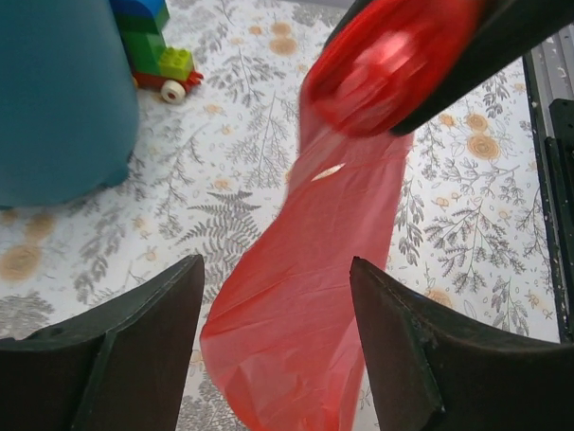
Give the depth of the surface at (81, 316) relative to the camera. -> Approx. 0.084 m.
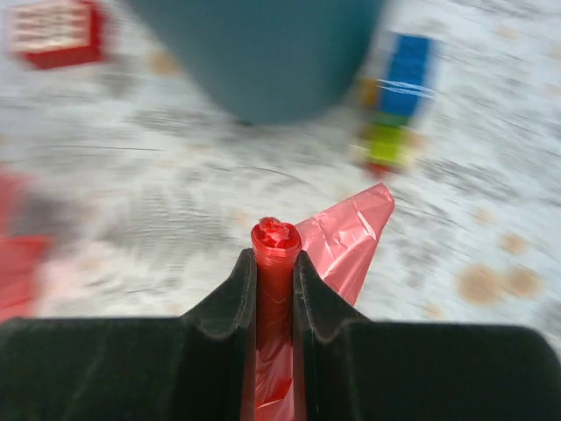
Give the depth of the surface at (526, 16) relative to the camera. -> Approx. 0.370 m.
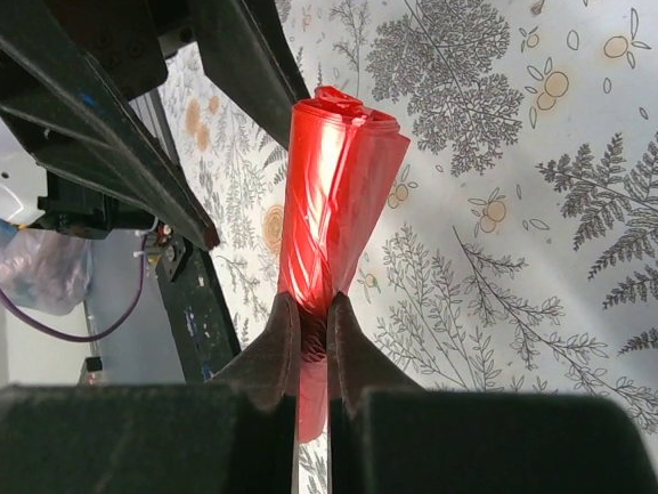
Give the depth of the surface at (293, 146) relative to the camera. -> Approx. 0.125 m.
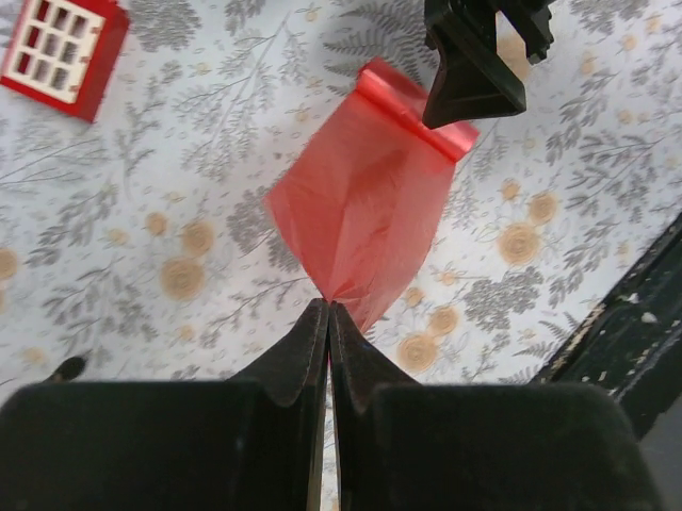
Give the depth of the surface at (515, 174) relative to the camera. -> Approx. 0.403 m.
